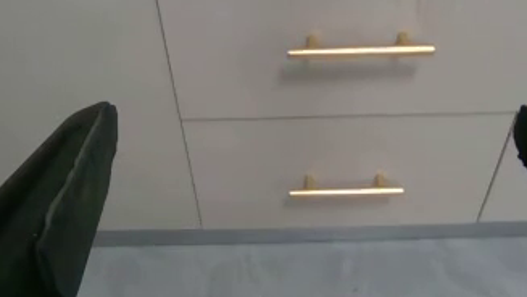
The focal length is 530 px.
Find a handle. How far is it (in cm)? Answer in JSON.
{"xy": [403, 49], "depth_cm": 57.2}
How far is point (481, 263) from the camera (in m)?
0.766
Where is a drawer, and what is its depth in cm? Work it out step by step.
Location: (432, 154)
Opposite edges: (193, 175), (493, 168)
Size in the image = √((493 − 193)² + (175 − 168)²) = 300 px
True size ≈ 41.4 cm
Distance = focal length × true size ÷ size in the image = 530 × 41.4 ÷ 300 = 73.1 cm
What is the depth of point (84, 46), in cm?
57.3
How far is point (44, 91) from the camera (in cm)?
61.8
